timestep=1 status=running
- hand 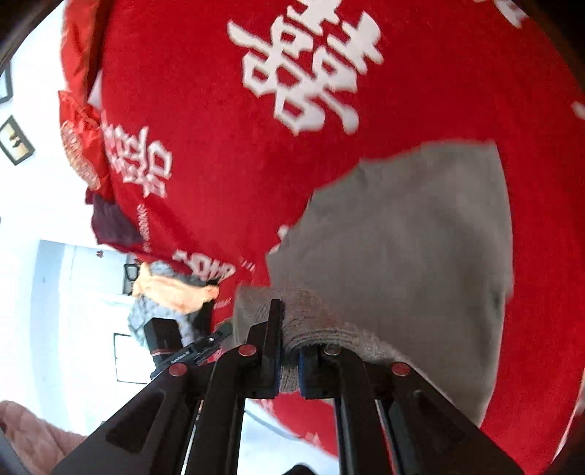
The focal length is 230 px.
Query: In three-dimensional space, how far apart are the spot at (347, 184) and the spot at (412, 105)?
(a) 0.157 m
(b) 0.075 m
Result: a
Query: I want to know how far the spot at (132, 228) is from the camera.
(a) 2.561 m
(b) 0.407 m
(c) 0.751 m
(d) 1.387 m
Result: c
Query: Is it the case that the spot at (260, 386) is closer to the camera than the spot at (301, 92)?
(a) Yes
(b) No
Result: a
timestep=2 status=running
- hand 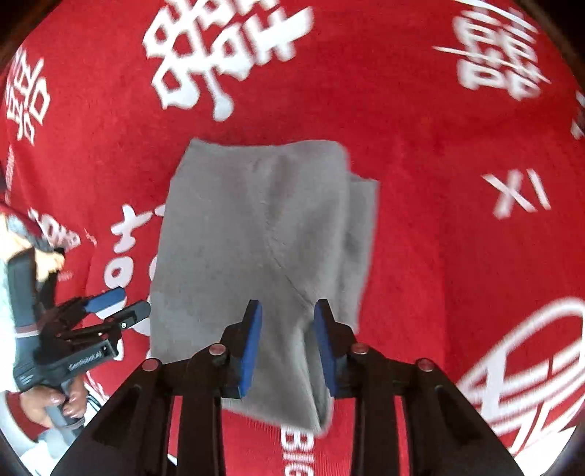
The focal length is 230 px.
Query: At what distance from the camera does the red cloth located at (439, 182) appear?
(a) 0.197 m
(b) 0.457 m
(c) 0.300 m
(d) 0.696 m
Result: a
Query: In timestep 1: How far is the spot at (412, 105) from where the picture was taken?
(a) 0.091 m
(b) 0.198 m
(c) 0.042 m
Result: b
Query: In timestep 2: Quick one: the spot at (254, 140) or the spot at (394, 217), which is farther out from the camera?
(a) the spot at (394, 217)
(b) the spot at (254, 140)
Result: b
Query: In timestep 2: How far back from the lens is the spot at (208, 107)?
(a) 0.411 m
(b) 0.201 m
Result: b
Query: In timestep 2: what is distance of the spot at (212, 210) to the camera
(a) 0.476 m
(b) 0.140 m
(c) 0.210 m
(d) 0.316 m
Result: c
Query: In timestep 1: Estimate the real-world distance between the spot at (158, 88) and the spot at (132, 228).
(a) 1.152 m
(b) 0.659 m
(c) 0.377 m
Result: b
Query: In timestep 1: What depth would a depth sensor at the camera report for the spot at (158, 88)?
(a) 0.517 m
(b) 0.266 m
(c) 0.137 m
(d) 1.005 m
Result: b
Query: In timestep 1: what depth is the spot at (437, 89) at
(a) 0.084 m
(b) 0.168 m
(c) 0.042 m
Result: b
